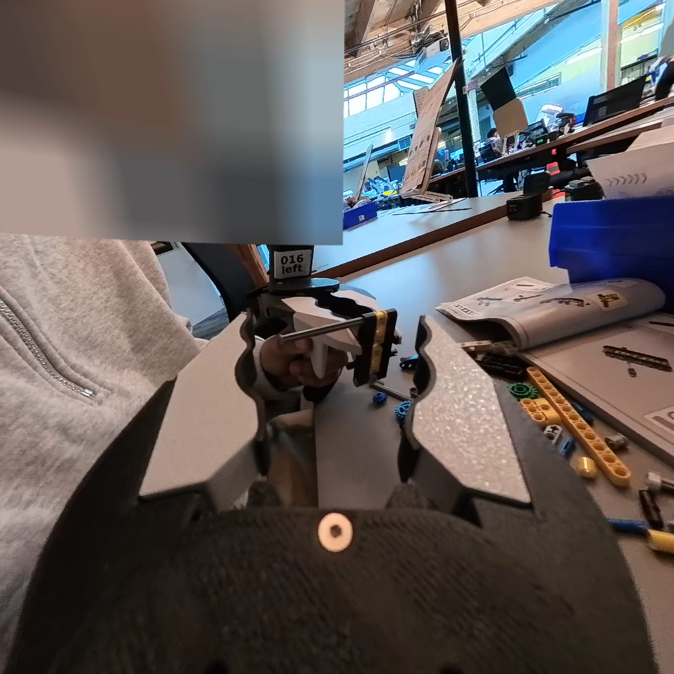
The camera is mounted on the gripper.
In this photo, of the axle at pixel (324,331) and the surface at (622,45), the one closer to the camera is the axle at pixel (324,331).
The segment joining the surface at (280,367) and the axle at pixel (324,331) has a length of 147 mm.
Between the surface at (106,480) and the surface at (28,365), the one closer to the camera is the surface at (106,480).
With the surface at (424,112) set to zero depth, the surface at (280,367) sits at -961 mm.
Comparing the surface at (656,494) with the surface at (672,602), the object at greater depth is the surface at (656,494).
